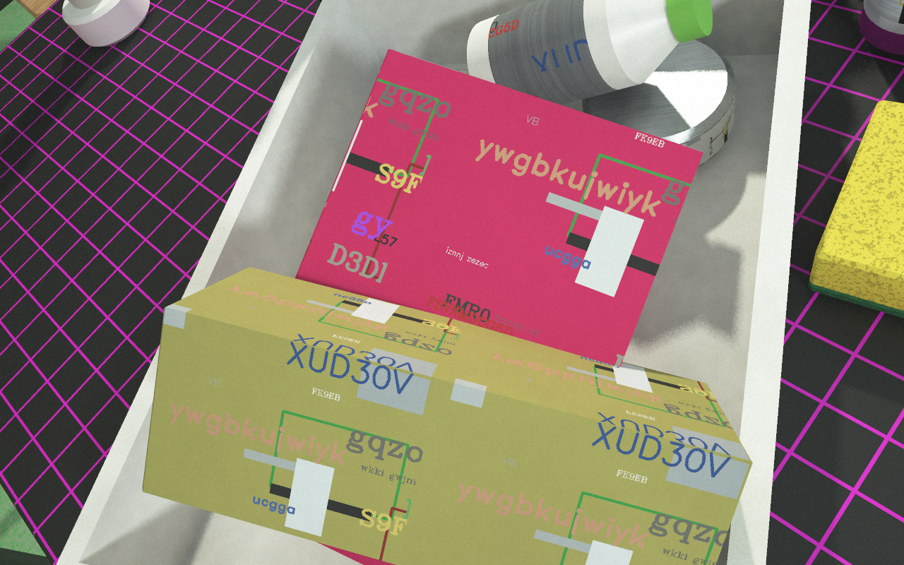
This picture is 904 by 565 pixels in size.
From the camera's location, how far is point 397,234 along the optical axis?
1.020 feet

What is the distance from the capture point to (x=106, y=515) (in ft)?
1.12

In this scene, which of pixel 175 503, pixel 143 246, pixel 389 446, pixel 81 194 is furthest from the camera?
pixel 81 194

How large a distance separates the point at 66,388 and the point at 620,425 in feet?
1.35

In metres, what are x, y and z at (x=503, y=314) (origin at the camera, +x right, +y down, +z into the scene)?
(0.022, 0.014, 0.300)

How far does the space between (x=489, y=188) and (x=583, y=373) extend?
0.09m

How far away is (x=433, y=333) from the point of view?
27.9cm

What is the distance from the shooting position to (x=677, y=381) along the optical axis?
288 millimetres

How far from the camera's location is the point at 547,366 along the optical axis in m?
0.27

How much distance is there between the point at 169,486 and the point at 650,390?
0.598ft

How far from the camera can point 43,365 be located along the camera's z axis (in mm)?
504

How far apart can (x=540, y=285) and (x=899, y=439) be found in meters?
0.18

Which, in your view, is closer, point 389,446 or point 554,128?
point 389,446

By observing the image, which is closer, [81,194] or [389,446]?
[389,446]

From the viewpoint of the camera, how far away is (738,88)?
0.43 m

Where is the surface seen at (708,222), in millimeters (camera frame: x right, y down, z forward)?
(142, -33, 393)

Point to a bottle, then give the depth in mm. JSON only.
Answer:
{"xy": [582, 44], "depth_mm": 366}

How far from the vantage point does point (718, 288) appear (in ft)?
1.22
